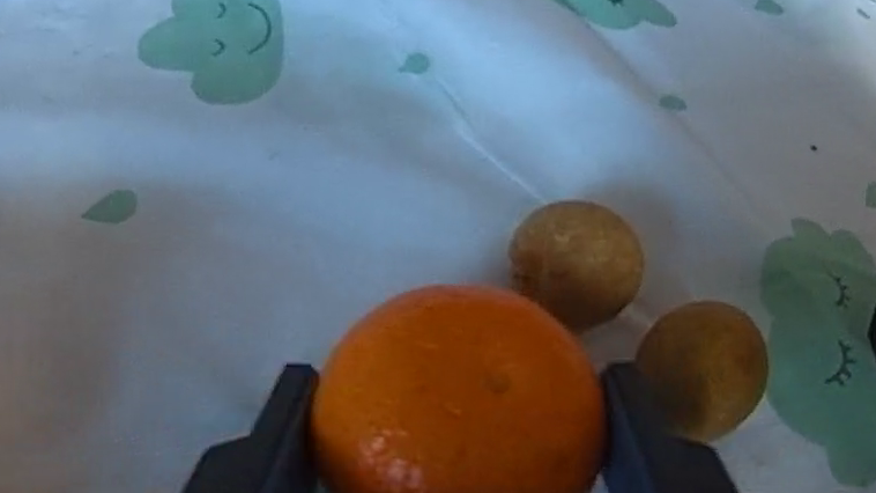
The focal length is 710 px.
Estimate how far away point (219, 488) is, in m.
0.083
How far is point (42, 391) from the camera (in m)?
0.119
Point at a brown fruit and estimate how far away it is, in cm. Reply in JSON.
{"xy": [577, 256], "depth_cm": 13.3}
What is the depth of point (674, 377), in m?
0.121
